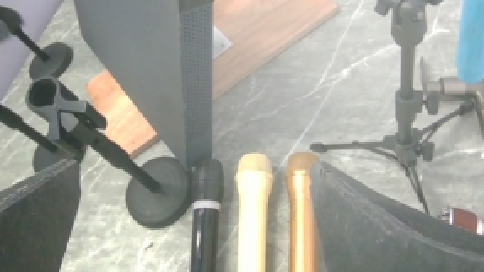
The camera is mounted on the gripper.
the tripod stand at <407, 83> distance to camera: 33.5 cm
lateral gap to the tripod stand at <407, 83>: right 17.6 cm
